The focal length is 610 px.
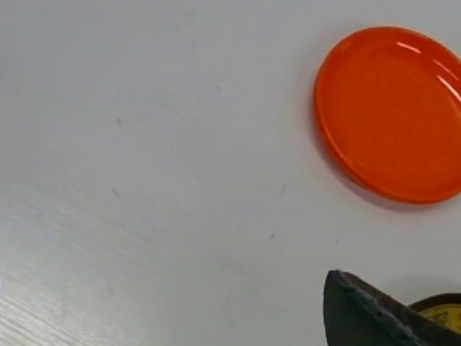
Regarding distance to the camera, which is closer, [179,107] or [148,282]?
[148,282]

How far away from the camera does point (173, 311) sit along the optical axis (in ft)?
1.318

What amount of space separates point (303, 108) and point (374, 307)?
38.3 cm

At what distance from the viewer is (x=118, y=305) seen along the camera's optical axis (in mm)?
393

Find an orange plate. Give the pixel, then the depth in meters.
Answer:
(403, 113), 0.505 meters

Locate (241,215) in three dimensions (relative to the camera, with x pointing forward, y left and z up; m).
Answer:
(0.441, -0.007, -0.031)

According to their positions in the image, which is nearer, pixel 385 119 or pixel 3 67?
pixel 3 67

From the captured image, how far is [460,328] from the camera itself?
17.57 inches

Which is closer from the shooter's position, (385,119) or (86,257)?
(86,257)

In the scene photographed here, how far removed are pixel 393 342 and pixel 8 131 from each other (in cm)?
37.2

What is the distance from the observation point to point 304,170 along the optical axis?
0.468 meters

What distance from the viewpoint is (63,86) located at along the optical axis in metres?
0.442

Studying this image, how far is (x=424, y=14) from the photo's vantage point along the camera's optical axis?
0.560 meters

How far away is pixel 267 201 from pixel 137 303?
0.401ft

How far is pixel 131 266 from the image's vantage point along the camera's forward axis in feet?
1.330

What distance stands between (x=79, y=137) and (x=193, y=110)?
89 millimetres

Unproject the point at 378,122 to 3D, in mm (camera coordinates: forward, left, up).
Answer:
(496, -117, 39)

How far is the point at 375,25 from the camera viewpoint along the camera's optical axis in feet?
1.772
